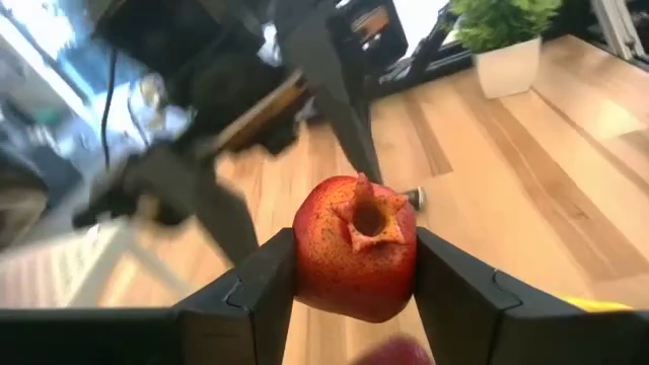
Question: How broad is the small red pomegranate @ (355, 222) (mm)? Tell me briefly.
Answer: Around 34 millimetres across.

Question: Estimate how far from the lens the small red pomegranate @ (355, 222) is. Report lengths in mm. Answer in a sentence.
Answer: I'd estimate 96 millimetres.

